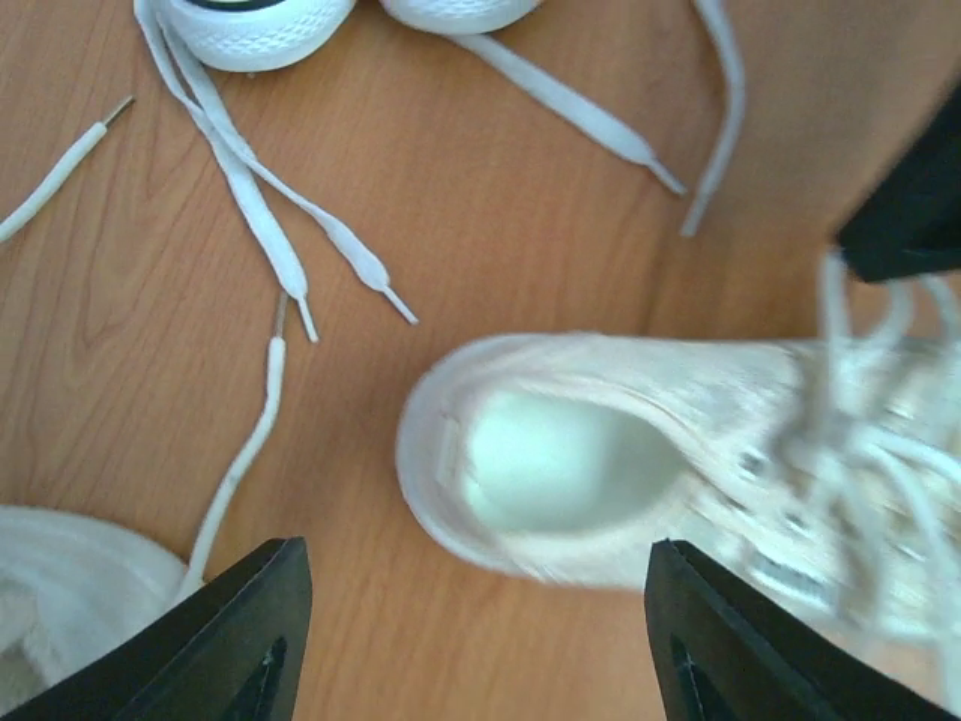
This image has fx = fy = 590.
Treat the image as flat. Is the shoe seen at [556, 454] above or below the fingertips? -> above
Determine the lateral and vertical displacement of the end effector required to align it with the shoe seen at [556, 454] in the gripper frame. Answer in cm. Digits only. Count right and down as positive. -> 2.3, 2.8
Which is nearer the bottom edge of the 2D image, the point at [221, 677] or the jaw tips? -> the point at [221, 677]
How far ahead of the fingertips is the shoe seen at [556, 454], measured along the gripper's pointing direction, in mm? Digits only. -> 77
